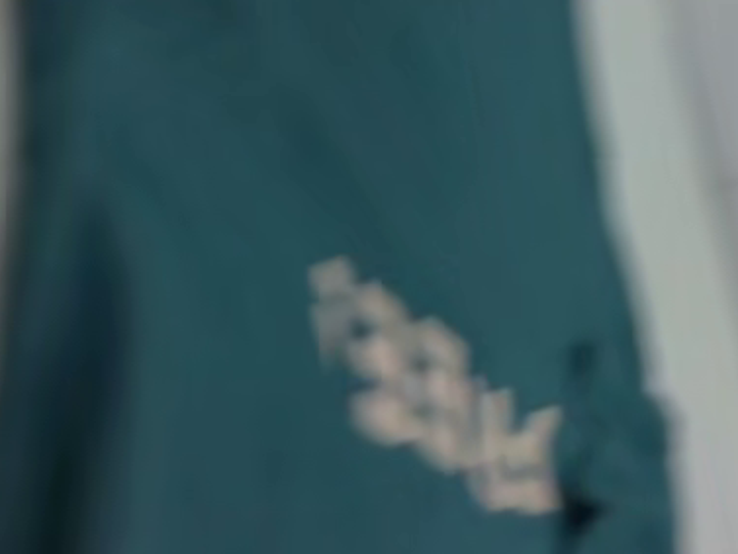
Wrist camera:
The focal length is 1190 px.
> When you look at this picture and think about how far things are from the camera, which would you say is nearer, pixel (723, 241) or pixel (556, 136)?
Pixel (556, 136) is in front.
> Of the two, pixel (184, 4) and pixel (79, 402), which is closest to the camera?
That's pixel (79, 402).
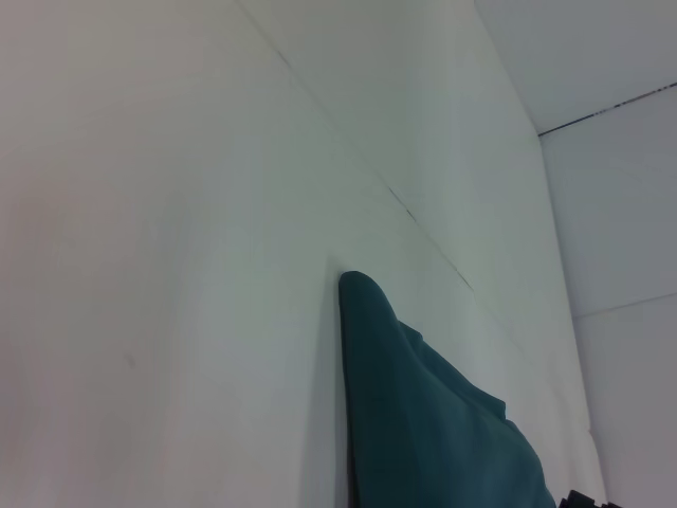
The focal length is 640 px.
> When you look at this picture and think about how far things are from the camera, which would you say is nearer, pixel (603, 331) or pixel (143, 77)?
Pixel (143, 77) is in front.
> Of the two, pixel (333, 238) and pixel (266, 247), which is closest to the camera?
That's pixel (266, 247).
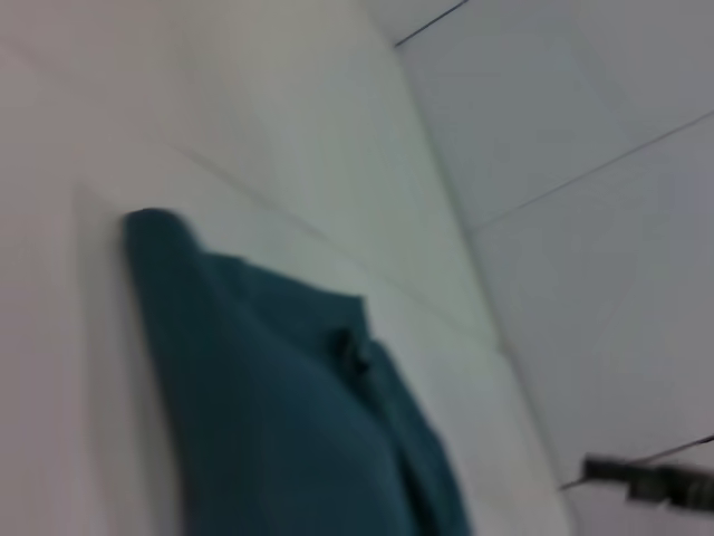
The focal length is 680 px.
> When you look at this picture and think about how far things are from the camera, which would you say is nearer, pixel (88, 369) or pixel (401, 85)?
Pixel (88, 369) is in front.
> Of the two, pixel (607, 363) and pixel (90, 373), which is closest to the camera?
That's pixel (90, 373).
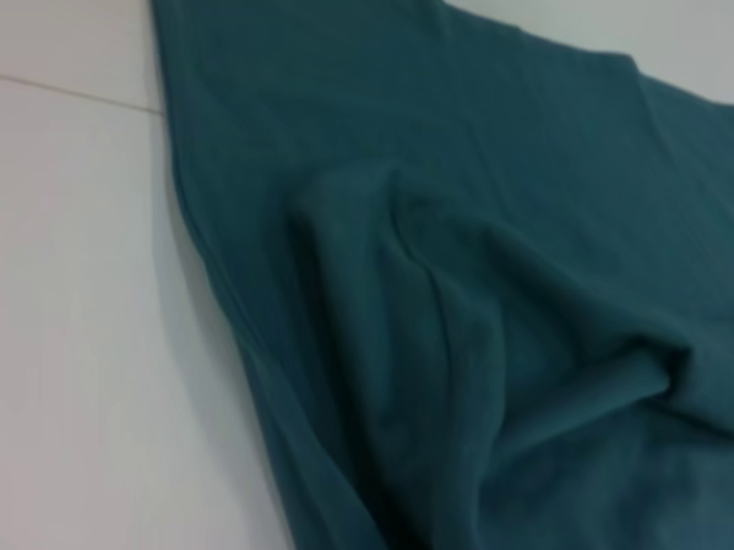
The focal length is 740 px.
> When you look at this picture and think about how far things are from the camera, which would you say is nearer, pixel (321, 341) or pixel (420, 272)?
Pixel (321, 341) is in front.
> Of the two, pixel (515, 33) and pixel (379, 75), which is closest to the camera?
That's pixel (379, 75).
